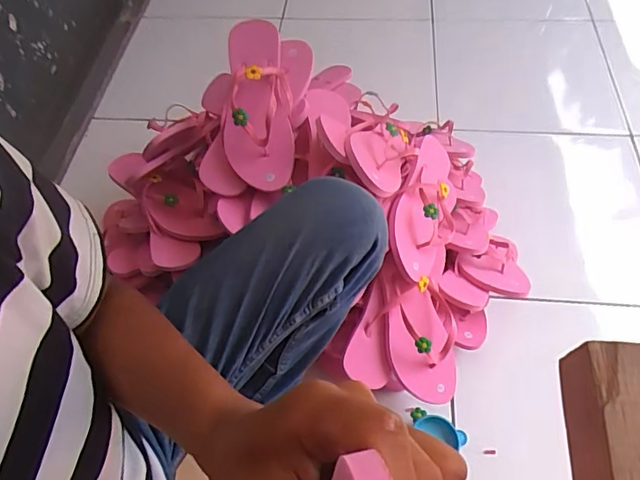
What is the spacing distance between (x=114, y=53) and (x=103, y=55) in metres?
0.034

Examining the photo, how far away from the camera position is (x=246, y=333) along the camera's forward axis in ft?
1.532

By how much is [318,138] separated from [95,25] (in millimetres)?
780

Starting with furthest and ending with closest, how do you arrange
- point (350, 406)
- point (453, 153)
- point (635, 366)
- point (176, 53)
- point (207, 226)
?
1. point (176, 53)
2. point (453, 153)
3. point (207, 226)
4. point (635, 366)
5. point (350, 406)

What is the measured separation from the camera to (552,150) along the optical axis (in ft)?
3.286

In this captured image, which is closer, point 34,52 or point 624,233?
point 34,52

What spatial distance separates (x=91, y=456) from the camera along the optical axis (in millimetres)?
326

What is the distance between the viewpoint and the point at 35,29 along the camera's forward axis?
0.966m

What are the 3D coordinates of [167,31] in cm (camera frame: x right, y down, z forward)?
(-38.9, -53.3, 122.9)

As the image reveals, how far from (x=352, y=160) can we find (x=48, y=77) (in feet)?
2.359

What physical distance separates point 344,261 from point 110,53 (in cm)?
98.5

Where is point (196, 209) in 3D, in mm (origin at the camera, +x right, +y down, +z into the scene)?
(-195, -49, 760)

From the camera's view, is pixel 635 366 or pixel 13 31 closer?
pixel 635 366

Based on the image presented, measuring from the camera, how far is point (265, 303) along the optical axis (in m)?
0.458

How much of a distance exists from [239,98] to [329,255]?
11.93 inches

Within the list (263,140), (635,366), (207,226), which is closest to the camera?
(635,366)

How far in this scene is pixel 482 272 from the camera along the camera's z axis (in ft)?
2.482

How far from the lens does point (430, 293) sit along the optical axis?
691 mm

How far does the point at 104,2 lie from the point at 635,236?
4.836 feet

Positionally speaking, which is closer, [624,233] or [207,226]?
[207,226]

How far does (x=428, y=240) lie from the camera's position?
2.199ft

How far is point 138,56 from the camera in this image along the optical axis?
127.8 centimetres

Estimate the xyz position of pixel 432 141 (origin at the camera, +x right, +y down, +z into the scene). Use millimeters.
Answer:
(178, -155, 758)
